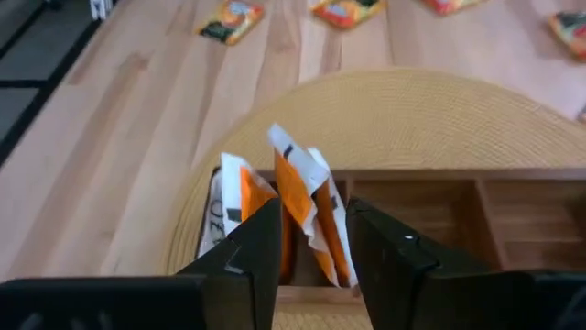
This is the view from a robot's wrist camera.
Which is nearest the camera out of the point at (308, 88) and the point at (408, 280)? point at (408, 280)
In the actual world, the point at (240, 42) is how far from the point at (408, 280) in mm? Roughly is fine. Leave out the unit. 346
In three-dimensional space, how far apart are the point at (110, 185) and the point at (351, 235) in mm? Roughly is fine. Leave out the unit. 239
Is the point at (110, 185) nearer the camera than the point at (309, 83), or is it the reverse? point at (110, 185)
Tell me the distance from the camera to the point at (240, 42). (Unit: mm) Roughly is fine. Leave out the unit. 352
